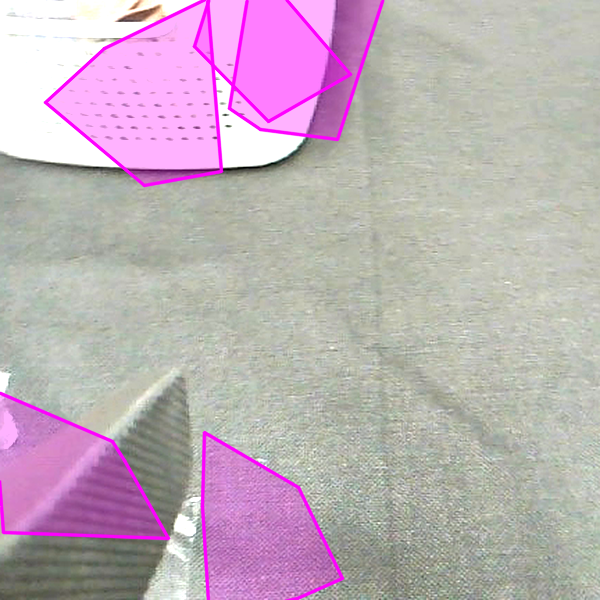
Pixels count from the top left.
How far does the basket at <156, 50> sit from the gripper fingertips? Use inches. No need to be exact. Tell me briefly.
I'd put it at 14 inches.

